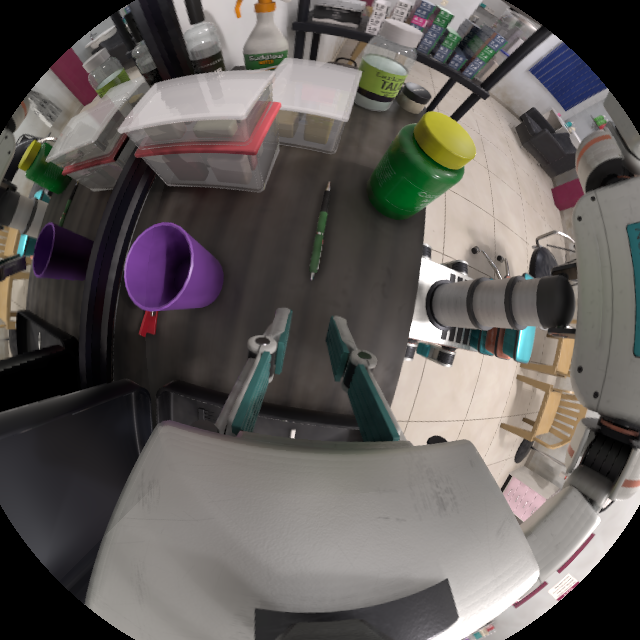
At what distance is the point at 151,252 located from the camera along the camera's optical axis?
0.580 feet

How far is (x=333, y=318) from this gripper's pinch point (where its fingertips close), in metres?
0.025

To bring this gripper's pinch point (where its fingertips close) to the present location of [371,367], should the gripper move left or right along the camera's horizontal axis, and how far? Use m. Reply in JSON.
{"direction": "right", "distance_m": 0.038}

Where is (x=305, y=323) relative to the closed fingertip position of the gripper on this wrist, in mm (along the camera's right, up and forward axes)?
(-10, 8, 99)

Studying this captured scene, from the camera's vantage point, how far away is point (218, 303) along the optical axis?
0.256 m

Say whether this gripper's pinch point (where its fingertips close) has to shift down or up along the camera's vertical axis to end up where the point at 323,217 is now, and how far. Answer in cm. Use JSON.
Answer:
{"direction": "up", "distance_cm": 14.0}

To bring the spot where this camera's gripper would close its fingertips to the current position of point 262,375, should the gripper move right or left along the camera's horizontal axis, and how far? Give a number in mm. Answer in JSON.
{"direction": "left", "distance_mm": 19}

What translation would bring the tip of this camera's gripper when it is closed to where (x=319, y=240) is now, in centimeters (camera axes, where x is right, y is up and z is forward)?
(0.7, 10.8, 8.7)

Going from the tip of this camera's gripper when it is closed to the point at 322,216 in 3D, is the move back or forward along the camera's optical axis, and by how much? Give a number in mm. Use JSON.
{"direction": "forward", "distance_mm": 86}

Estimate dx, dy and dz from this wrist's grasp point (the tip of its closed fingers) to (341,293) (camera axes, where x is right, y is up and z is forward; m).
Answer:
(0.035, 0.045, 0.103)

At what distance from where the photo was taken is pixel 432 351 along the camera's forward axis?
2.995 ft

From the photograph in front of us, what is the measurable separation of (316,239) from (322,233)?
11mm

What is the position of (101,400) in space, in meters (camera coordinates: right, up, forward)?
(-0.206, -0.076, 0.127)

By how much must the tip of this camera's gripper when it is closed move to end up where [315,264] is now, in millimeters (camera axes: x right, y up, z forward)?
(3, 78, 88)

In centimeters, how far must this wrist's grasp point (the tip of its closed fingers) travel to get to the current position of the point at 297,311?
10.1

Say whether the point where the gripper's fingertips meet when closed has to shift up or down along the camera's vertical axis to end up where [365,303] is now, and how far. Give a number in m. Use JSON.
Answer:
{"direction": "up", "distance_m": 0.033}

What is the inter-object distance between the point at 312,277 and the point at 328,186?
0.128 m

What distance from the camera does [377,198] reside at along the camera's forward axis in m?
0.252

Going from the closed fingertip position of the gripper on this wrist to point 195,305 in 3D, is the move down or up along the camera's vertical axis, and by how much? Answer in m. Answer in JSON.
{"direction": "up", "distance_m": 0.027}
